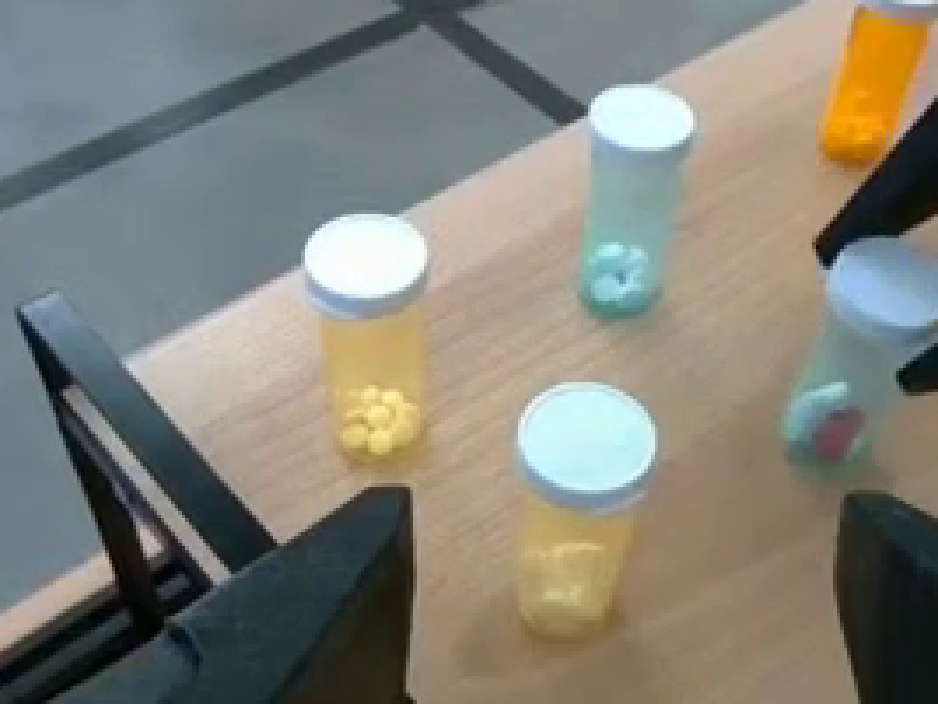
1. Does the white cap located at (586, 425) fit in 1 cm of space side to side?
no
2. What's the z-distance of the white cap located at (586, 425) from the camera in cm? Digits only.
22
